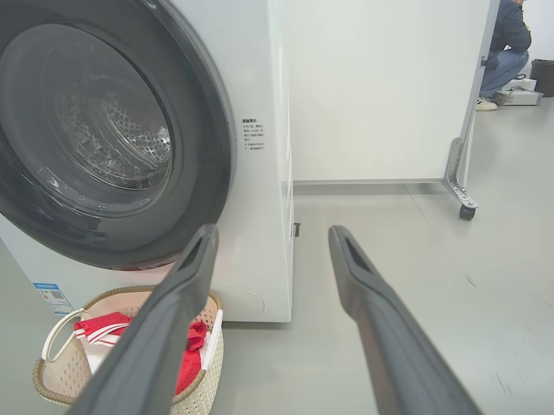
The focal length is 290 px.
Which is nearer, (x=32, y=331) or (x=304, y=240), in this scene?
(x=32, y=331)

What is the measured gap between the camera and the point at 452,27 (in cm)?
73.1

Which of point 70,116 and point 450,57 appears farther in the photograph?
point 450,57

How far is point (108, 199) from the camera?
42.0cm

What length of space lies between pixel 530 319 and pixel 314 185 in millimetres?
713

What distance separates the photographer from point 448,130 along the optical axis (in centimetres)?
87.3

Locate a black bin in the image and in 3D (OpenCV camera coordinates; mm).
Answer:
(548, 77), at (2075, -995, 2198)

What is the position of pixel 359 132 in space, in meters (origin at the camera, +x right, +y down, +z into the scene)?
(0.251, -0.230, 0.892)

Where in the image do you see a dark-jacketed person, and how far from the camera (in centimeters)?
(507, 34), 183.7 centimeters

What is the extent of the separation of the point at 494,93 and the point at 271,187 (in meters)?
2.40

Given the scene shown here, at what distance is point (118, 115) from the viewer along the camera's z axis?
1.192 feet

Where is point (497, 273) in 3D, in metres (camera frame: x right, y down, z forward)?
(0.494, 0.149, 0.661)

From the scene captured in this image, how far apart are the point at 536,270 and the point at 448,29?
2.032ft

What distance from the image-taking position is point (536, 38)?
2.35 metres

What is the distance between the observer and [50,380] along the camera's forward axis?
1.225 ft

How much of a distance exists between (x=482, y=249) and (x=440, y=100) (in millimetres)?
425

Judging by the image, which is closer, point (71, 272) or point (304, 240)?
point (71, 272)

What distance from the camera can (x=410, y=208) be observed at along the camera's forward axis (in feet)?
3.01

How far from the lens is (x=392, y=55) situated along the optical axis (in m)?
0.77
